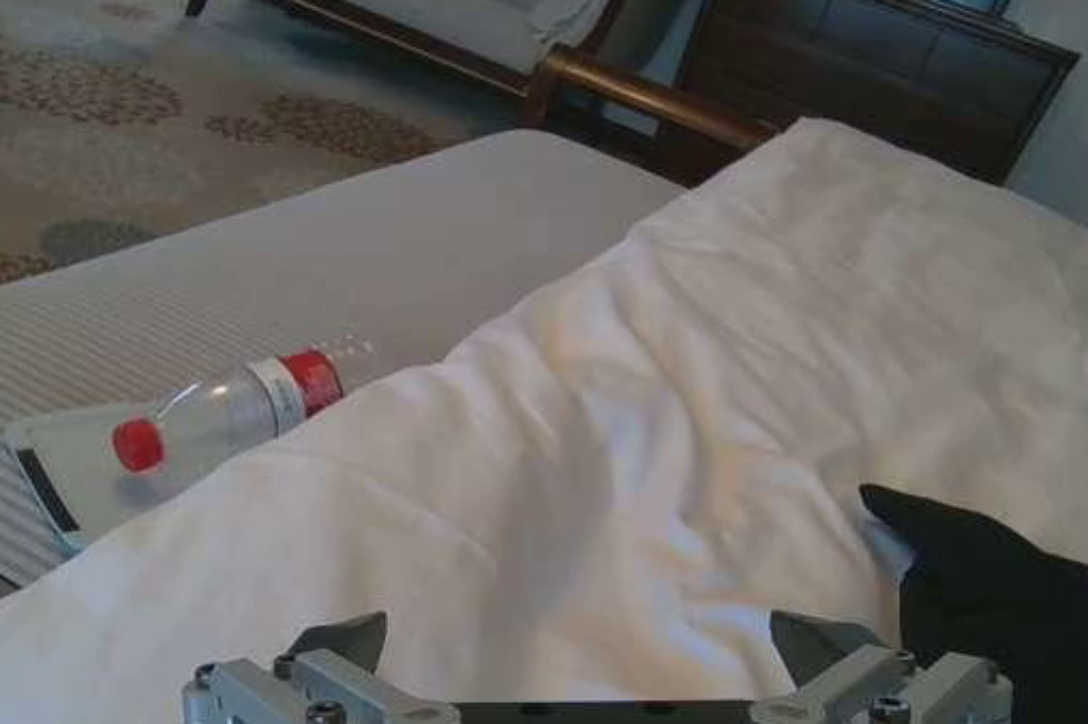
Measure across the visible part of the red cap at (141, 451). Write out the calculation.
True size ≈ 3.3 cm
Endpoints: (127, 421), (150, 469)
Size in the image = √((150 - 127)² + (469 - 421)²) = 53 px
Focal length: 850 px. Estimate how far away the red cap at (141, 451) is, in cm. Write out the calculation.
Depth = focal length × true size / size in the image = 850 × 3.3 / 53 = 52.9 cm
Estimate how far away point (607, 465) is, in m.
0.414
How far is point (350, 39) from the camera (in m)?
3.500
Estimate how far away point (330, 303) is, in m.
0.814
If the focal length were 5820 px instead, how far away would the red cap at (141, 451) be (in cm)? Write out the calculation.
Depth = focal length × true size / size in the image = 5820 × 3.3 / 53 = 362.4 cm
